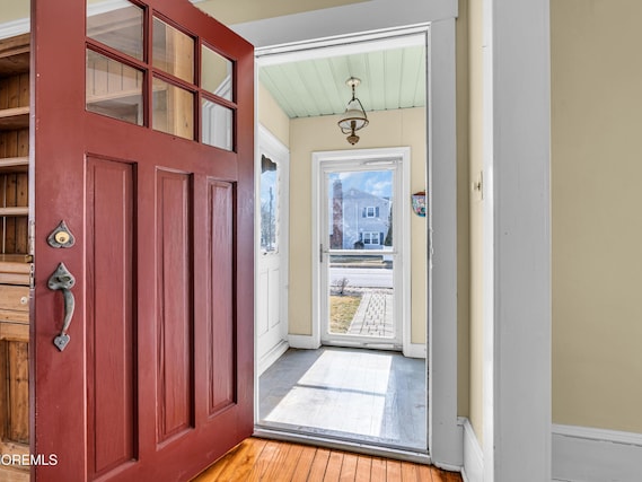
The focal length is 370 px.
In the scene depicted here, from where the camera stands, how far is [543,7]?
1185mm

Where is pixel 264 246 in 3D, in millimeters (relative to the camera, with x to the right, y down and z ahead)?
(-530, 53, 3430)

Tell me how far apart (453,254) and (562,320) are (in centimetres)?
46

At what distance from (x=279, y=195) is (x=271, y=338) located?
1417mm

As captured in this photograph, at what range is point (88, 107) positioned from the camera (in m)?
1.19

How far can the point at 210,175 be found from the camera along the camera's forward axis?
1.62 metres

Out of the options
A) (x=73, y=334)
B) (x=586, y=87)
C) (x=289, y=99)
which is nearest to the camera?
(x=73, y=334)

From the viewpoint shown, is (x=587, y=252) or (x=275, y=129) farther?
(x=275, y=129)

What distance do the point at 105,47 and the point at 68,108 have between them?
285mm

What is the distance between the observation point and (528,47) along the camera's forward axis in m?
1.18

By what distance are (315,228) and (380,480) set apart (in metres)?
2.57

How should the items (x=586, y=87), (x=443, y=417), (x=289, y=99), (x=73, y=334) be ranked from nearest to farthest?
(x=73, y=334) → (x=586, y=87) → (x=443, y=417) → (x=289, y=99)

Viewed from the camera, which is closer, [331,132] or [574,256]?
[574,256]

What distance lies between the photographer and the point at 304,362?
332cm

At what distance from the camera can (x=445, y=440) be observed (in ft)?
5.48

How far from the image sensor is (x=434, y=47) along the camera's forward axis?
1686 mm

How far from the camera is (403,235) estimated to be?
3728mm

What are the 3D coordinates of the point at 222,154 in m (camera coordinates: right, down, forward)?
(-0.46, -0.40, 1.70)

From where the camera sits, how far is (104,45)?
1229mm

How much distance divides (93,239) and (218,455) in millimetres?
1106

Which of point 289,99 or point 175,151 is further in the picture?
point 289,99

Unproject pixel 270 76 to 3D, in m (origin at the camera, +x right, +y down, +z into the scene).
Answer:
(-0.40, -1.30, 2.91)

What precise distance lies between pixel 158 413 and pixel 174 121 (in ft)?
3.81
